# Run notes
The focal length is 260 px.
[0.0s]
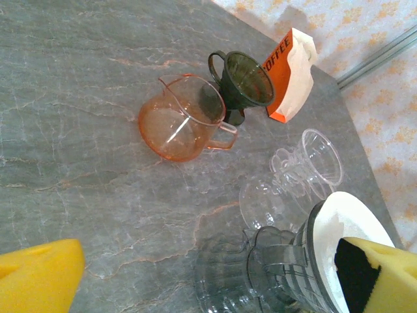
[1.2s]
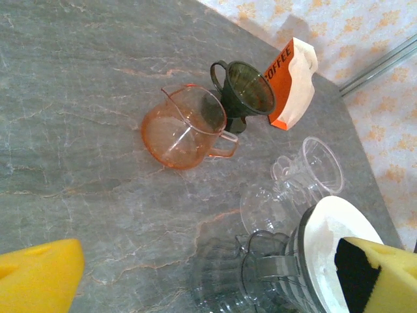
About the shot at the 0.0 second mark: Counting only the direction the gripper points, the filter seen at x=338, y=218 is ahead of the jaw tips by 0.091 metres.
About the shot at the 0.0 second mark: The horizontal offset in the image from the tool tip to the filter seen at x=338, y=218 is 0.102 metres right.
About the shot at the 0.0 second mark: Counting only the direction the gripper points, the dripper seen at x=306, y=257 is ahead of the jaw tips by 0.064 metres.
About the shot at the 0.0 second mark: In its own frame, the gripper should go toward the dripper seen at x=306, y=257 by 0.070 metres right and 0.072 metres down.
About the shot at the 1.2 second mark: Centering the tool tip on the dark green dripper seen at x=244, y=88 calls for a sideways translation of 0.063 metres right.
